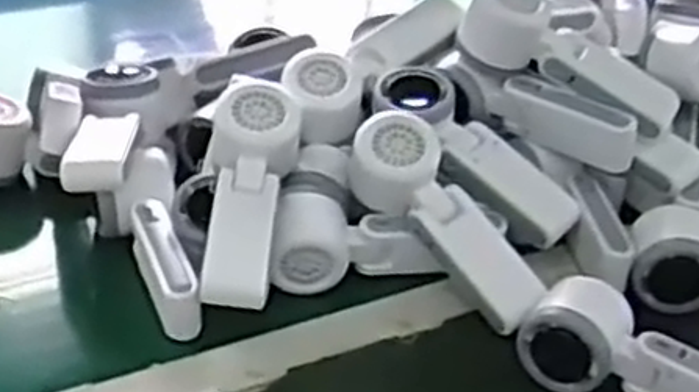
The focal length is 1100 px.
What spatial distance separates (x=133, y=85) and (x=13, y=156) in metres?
0.110

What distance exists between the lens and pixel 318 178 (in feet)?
2.482

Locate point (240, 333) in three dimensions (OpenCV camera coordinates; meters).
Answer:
(-0.070, 0.088, 0.695)

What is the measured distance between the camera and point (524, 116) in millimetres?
806

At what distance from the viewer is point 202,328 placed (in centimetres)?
69.2

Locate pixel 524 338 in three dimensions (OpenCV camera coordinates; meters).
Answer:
(0.106, 0.086, 0.657)

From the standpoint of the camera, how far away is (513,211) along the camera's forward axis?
753 millimetres

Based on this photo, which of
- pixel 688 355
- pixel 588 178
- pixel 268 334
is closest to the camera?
pixel 688 355

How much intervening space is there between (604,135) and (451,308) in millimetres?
169

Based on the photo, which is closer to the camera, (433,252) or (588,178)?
(433,252)

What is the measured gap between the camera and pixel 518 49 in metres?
0.790

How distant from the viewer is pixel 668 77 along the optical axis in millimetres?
861

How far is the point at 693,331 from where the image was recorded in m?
0.748

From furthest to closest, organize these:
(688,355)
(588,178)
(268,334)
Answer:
(588,178), (268,334), (688,355)

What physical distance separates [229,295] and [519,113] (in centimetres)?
27.3

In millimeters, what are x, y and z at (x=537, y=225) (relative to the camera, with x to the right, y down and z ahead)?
(129, 20, 749)

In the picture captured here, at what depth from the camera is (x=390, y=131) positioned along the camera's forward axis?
73.0cm

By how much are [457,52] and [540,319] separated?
0.244 metres

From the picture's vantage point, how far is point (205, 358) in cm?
67.8

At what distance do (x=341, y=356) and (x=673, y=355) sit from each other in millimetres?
199

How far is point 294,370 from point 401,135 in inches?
6.91

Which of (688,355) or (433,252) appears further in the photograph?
(433,252)
